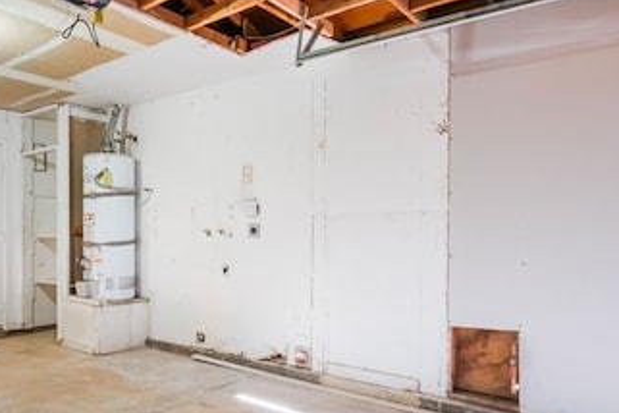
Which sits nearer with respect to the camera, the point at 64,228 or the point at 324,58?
the point at 324,58

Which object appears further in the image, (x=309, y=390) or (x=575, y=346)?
(x=309, y=390)

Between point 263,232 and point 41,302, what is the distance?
328cm

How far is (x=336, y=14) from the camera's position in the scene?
12.2 ft

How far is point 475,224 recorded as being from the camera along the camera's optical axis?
141 inches

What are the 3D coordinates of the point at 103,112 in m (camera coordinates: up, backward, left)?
(1.06, -5.51, 2.37)

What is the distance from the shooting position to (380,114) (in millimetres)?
3972

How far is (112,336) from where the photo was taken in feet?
15.6

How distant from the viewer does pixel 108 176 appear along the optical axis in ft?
16.1

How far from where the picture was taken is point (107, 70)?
13.8ft

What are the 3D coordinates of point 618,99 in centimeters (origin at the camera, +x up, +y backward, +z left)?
(56, -328, -164)

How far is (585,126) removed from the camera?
3345 mm

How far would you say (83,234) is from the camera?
16.4 feet

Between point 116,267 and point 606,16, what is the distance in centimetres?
431

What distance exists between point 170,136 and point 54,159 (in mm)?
1954

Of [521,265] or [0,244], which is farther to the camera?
[0,244]

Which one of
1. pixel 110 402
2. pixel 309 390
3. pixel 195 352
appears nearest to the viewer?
pixel 110 402

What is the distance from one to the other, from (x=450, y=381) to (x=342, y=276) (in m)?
1.05

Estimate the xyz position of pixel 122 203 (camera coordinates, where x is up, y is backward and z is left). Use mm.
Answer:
(31, -5081, 1992)

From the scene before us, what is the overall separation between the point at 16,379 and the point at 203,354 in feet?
5.66

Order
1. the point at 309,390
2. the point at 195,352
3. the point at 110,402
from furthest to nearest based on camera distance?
the point at 195,352 → the point at 309,390 → the point at 110,402

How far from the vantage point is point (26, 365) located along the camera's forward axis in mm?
4029

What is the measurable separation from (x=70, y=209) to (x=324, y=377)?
325 cm
